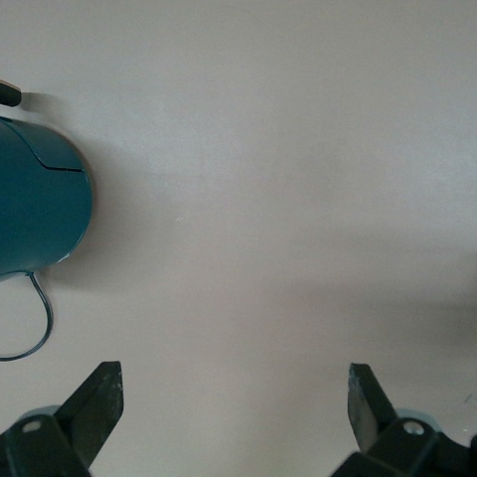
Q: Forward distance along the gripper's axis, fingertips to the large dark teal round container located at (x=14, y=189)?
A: 0.269m
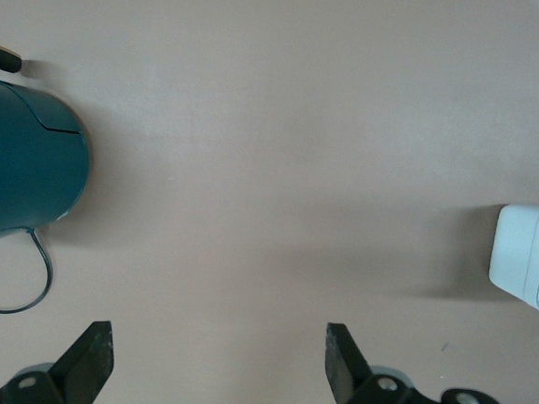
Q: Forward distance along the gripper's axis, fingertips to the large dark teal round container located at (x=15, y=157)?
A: 0.264m
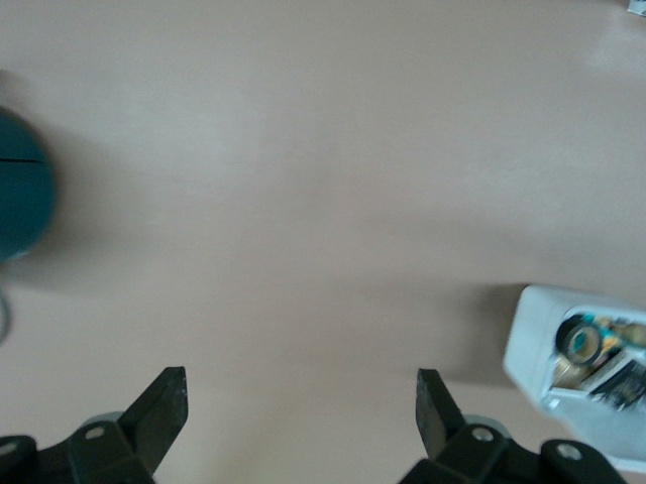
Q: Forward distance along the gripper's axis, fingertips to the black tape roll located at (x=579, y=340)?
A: 0.298m
